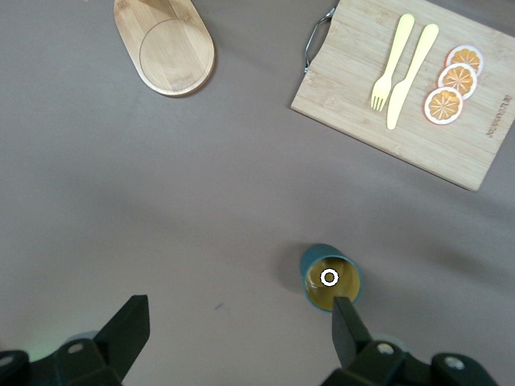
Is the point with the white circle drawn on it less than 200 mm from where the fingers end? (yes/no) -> No.
